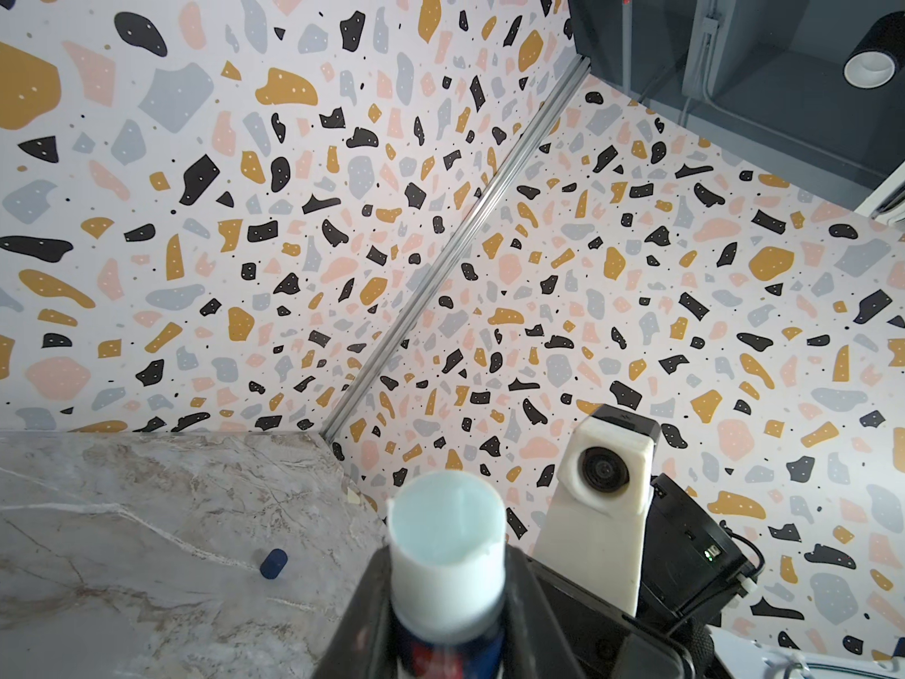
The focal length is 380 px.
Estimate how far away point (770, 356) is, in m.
0.631
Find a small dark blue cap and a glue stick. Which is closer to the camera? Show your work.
Small dark blue cap: pixel (274, 562), depth ≈ 49.7 cm
Glue stick: pixel (447, 510), depth ≈ 7.6 cm
Compare the depths: 7.6 < 49.7
Closer to the camera: glue stick
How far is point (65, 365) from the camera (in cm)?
45.3
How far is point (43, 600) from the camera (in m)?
0.336
